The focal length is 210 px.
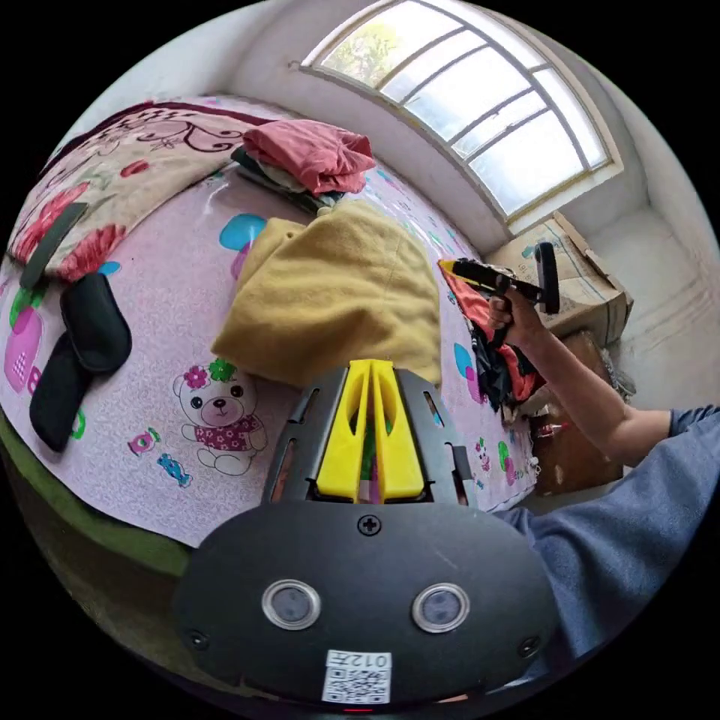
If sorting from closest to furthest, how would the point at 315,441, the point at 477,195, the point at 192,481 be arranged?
the point at 315,441 < the point at 192,481 < the point at 477,195

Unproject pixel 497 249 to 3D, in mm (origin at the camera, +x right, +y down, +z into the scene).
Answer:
(1374, -1173, 1687)

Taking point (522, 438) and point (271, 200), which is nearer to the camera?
point (271, 200)

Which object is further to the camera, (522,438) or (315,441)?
(522,438)

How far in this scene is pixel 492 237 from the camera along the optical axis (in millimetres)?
1650

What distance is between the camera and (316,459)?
0.069m

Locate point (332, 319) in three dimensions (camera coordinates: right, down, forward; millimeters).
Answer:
(-28, -43, 195)

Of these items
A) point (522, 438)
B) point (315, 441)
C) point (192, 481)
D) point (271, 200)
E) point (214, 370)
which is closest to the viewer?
point (315, 441)

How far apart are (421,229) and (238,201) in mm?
886

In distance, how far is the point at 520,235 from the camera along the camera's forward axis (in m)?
1.474

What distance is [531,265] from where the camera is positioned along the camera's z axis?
4.179 ft

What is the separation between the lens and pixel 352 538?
1.72 inches

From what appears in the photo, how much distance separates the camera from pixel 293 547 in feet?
0.132

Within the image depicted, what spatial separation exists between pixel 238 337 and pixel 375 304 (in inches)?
5.60

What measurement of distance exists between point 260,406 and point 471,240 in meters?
2.329

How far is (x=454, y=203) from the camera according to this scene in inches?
57.31

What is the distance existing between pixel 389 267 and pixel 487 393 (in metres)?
0.675

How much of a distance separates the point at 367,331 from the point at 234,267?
9.96 inches

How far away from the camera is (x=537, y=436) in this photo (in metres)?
1.006

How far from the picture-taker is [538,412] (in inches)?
40.72

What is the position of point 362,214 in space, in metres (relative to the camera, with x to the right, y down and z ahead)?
(0.001, -0.200, 0.240)

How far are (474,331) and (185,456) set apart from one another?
0.933m

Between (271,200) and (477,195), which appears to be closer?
(271,200)
